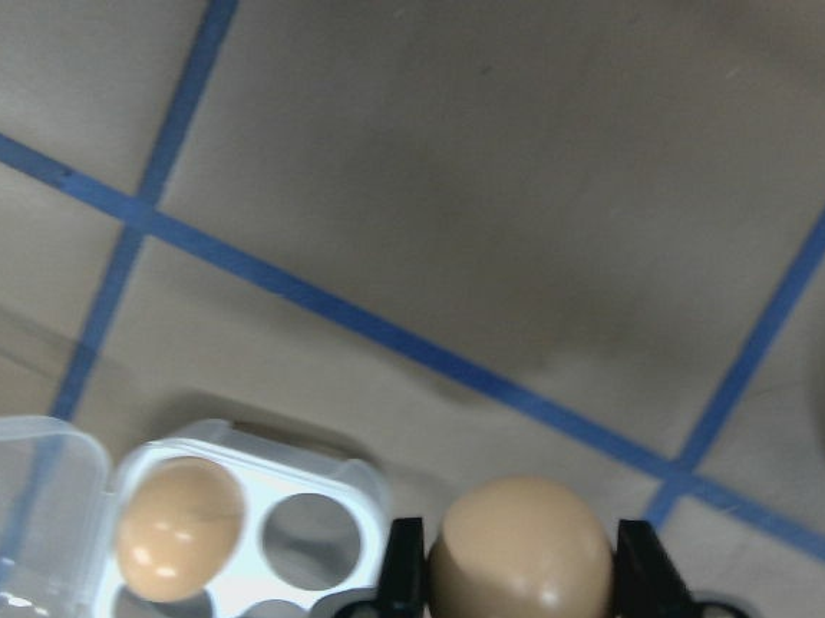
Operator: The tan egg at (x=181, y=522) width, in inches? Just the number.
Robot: 1.5
